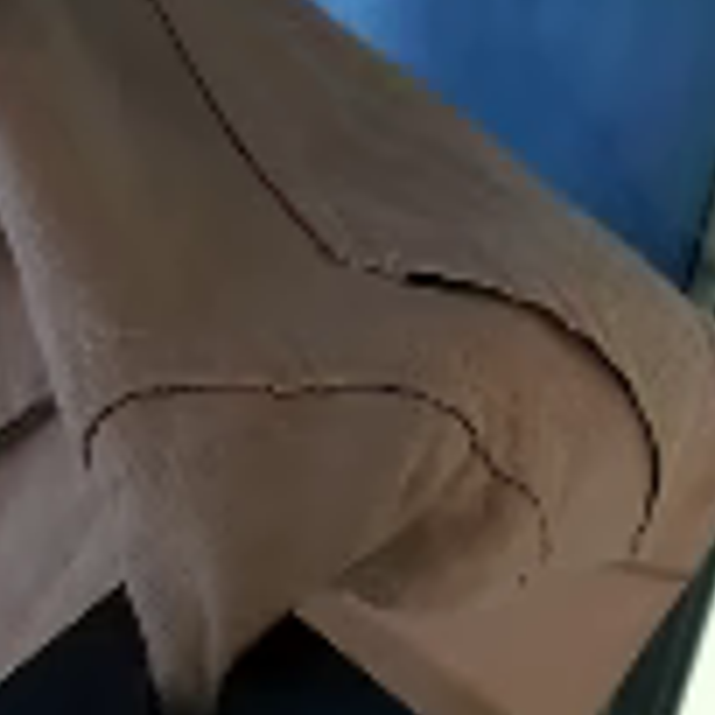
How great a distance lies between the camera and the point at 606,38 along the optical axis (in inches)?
16.99

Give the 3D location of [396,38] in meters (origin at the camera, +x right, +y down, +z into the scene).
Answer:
(0.010, -0.082, 0.435)

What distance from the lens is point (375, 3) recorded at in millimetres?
431

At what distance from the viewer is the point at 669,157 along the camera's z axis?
1.448 feet

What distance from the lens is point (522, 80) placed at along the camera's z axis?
43.6 cm

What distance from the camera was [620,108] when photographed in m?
0.44

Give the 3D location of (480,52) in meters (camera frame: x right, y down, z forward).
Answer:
(0.031, -0.078, 0.434)

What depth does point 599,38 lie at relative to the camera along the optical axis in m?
0.43

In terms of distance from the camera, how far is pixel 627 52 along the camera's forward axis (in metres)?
0.43

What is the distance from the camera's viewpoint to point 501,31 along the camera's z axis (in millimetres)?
432

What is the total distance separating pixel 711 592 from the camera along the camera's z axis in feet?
1.57

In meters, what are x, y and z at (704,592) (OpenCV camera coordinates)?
(0.095, 0.065, 0.479)
